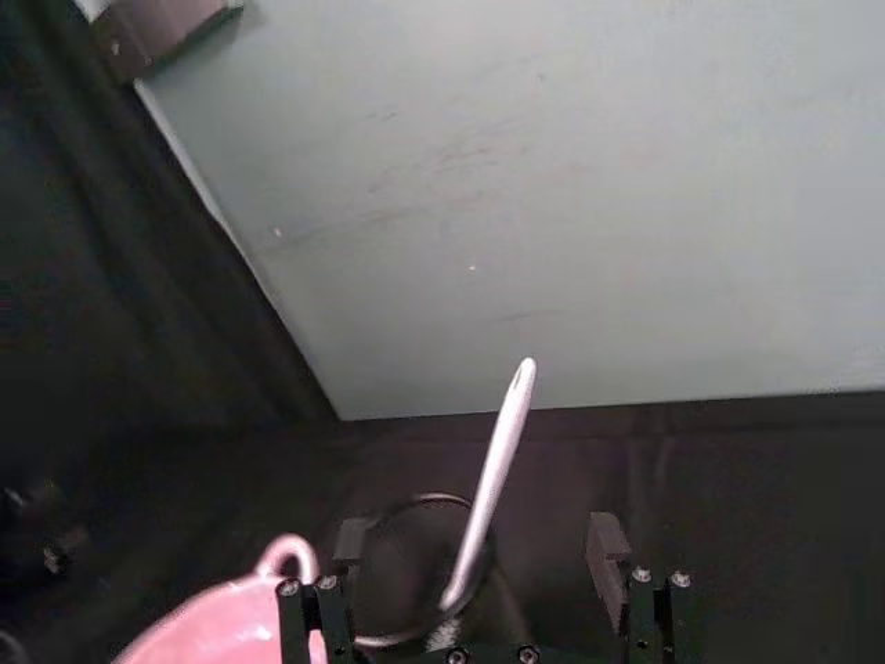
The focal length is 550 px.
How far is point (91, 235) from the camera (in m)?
0.838
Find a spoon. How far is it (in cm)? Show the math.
Position in the image: (491, 484)
Edges: (449, 614), (530, 357)
Span in the image = √((530 − 449)² + (614 − 357)²) = 269 px
Actual span ≈ 12.2 cm
Depth = focal length × actual span ÷ span in the image = 550 × 12.2 ÷ 269 = 24.9 cm
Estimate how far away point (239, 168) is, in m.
0.866
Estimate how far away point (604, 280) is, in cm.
72.4
